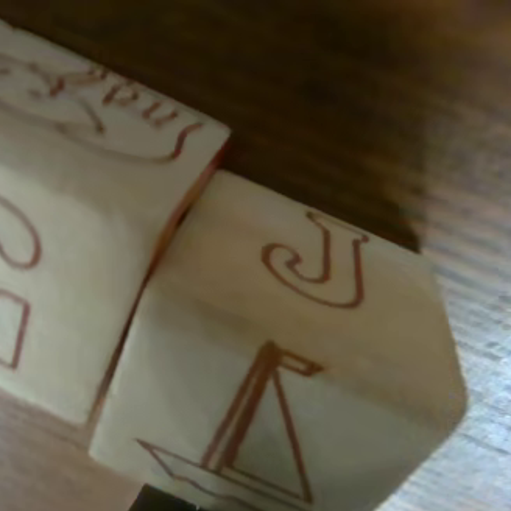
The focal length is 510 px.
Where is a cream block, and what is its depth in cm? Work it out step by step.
Pixel: (287, 396)
Opposite edges: (139, 307), (443, 438)
Apparent size = √((443 − 139)² + (438 − 307)²) = 331 px
Actual size ≈ 3.0 cm
Distance = focal length × actual size ÷ apparent size = 510 × 3.0 ÷ 331 = 4.6 cm
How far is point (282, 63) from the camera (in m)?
0.061
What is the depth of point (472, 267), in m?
0.067
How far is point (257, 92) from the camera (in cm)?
6.3
